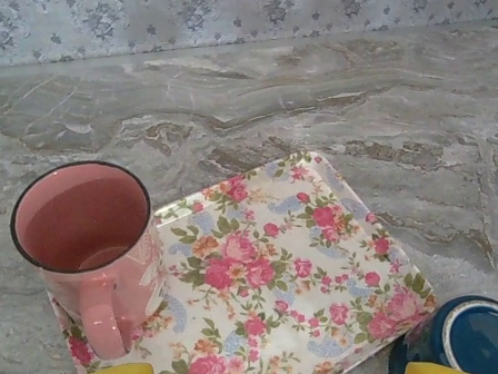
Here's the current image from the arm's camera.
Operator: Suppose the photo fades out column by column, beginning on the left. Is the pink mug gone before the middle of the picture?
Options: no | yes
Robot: yes
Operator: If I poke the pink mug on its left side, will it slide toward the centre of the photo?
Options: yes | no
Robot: yes
